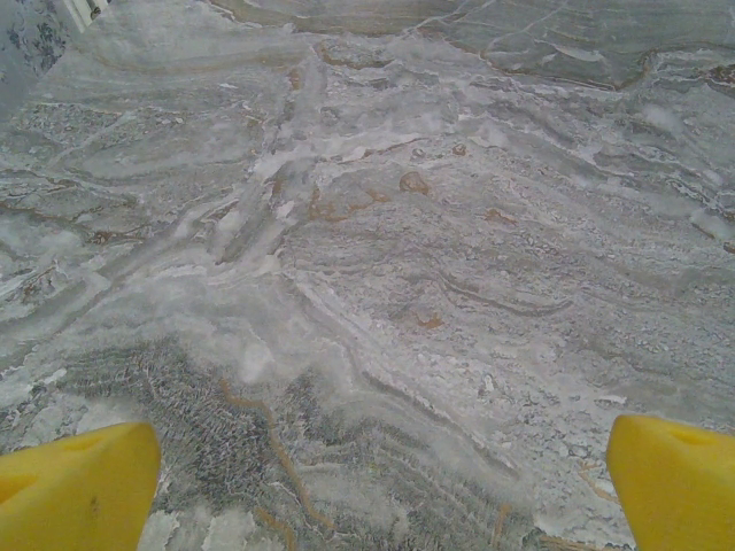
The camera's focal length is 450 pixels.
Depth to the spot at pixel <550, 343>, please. 164mm
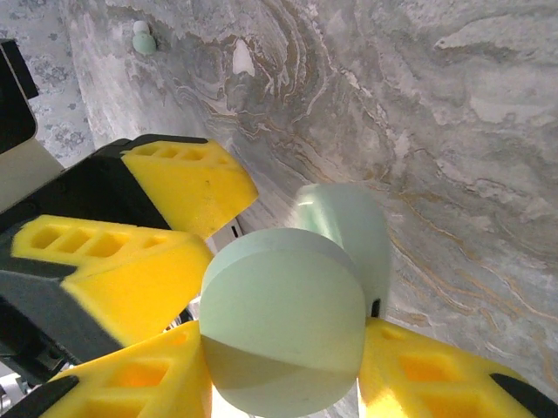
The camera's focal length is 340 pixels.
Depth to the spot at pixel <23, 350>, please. 128mm
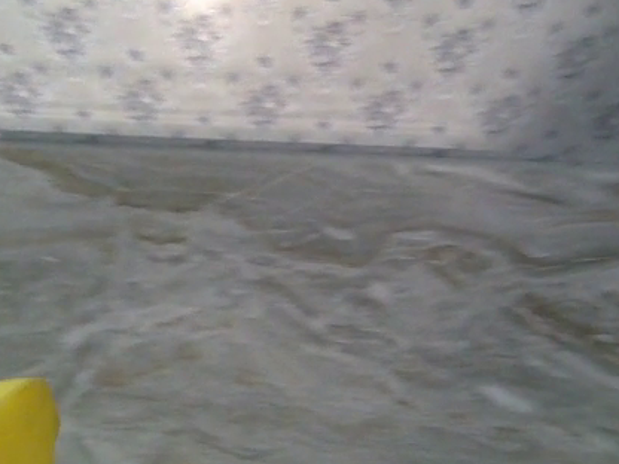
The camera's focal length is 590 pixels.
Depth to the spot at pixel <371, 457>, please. 334mm
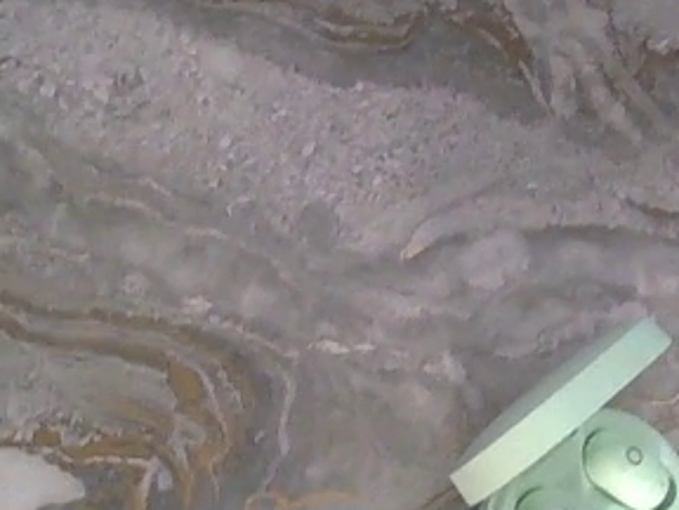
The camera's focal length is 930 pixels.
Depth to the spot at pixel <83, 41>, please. 252mm
